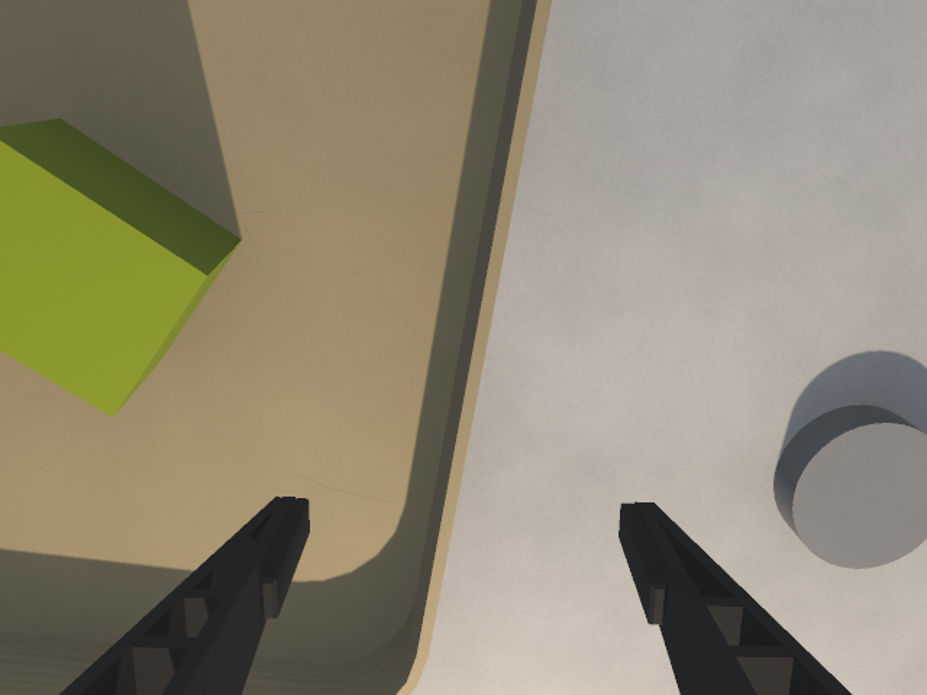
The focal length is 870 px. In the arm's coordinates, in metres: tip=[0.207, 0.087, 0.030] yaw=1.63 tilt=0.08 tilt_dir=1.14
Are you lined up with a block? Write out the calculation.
Block: at (94, 262)
Where the gripper would land: (440, 331)
Gap right in the picture: about -0.068 m
Gap up in the picture: about 0.026 m
Picture right, in the arm's axes = (cos(yaw), sin(yaw)) = (cos(1.63), sin(1.63)) = (-0.059, 0.998)
Picture up, in the arm's axes = (-sin(yaw), cos(yaw)) = (-0.998, -0.059)
Move = gap right * picture right + gap up * picture up = -0.068 * (-0.059, 0.998) + 0.026 * (-0.998, -0.059) = (-0.022, -0.069) m
Target = tip + move = (0.207, 0.087) + (-0.022, -0.069) = (0.185, 0.018) m
Distance to move = sqrt((-0.022)^2 + (-0.069)^2) = 0.072 m
Lined up (within 0.02 m)? 0.072 >= 0.02, so no
